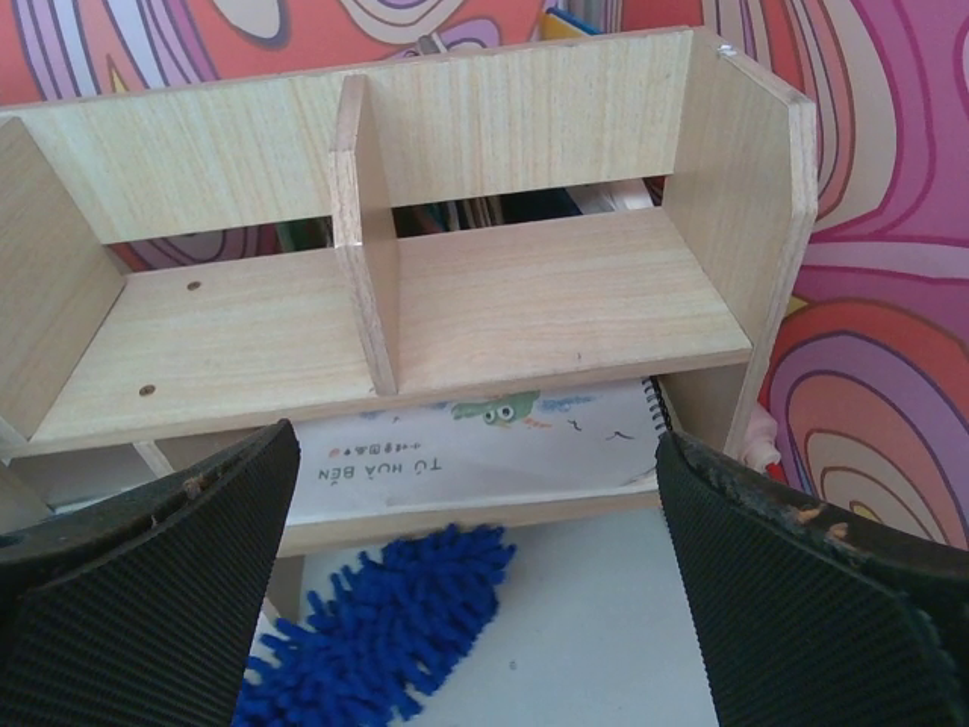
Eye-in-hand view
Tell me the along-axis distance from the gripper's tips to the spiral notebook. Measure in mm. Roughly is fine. It's 138 mm.
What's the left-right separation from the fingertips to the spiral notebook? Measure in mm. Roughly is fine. 25 mm to the right, roughly.
